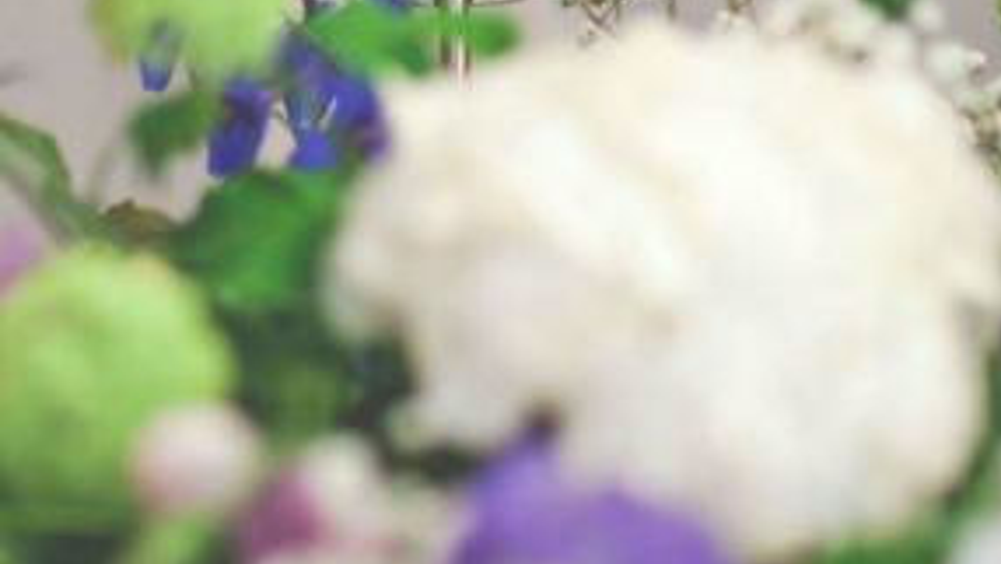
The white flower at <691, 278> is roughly 0.12 meters across.
